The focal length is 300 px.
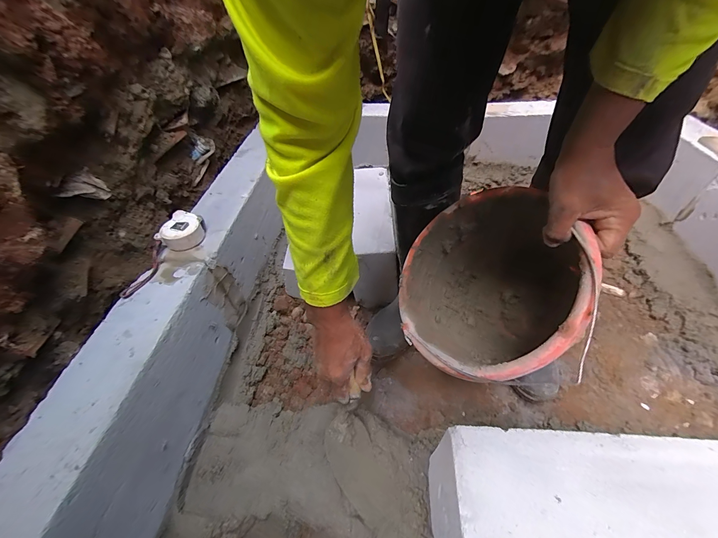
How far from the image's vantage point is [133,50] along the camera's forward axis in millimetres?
557

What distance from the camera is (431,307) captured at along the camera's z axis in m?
0.47

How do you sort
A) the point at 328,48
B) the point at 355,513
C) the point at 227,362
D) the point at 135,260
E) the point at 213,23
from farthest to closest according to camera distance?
the point at 213,23, the point at 135,260, the point at 227,362, the point at 355,513, the point at 328,48

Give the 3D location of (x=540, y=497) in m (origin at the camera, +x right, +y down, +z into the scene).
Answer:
(0.162, 0.204, 0.272)

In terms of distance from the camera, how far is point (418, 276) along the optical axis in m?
0.48

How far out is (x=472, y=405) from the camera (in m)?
0.57

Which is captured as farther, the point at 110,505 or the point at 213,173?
the point at 213,173

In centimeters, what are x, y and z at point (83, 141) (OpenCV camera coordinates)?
(-47.3, -21.9, 52.2)

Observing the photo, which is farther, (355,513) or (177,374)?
(177,374)

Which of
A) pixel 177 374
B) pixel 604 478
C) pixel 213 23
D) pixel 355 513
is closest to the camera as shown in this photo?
pixel 604 478

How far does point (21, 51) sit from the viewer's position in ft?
1.23

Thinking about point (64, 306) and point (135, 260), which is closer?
point (64, 306)

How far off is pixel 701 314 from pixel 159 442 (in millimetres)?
1019

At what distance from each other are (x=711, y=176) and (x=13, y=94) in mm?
1243

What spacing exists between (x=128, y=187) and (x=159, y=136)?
166 millimetres

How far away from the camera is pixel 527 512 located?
26.6 centimetres

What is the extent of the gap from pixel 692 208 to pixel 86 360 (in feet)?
3.87

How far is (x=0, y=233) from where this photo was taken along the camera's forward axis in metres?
0.37

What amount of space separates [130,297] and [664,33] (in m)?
0.67

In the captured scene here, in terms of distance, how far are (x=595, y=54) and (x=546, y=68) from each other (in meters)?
0.95

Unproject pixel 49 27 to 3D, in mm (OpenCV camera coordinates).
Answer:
(-415, -323, 408)

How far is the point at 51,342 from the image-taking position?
0.45m

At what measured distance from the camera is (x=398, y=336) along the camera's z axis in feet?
2.06
